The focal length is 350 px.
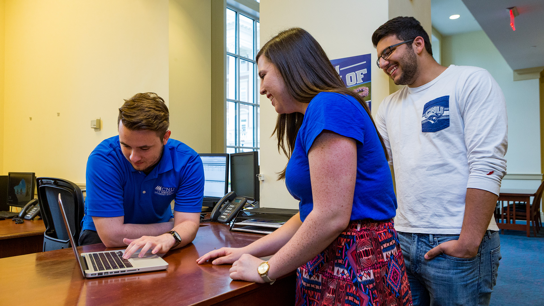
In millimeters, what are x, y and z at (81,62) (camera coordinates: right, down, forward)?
(-2440, -1159, 4516)

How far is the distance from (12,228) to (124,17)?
2.52 m

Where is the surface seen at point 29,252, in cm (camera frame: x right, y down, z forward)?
(-196, 81, 285)

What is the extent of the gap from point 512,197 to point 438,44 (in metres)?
5.32

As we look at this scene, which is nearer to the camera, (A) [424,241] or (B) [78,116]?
(A) [424,241]

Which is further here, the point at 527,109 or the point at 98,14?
the point at 527,109

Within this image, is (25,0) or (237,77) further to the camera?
(237,77)

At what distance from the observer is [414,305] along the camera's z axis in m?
1.45

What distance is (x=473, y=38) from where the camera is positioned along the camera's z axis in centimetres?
940

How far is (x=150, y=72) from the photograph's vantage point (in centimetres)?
390

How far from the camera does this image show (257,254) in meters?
1.16

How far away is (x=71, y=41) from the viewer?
4.63 m

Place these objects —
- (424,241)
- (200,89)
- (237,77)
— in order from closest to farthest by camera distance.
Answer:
(424,241), (200,89), (237,77)

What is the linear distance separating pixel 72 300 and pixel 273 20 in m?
2.12

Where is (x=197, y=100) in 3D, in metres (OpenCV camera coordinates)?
(-0.90, -0.64, 4.25)

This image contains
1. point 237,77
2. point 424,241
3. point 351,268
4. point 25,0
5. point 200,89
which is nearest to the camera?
point 351,268

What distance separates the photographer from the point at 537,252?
4.77m

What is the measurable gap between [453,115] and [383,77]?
2.15 feet

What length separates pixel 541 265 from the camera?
4.12 meters

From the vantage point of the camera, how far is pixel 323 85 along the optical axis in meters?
1.02

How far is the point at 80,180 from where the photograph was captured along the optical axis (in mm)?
4477

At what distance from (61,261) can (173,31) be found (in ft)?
10.5

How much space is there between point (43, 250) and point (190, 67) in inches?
98.7
